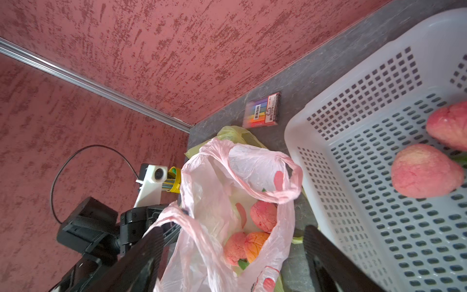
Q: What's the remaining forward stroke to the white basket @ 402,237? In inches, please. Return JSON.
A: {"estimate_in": 3.9}
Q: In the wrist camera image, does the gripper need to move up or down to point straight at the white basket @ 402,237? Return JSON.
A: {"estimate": "down"}
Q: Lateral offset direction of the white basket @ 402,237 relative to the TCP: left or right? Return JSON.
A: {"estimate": "right"}
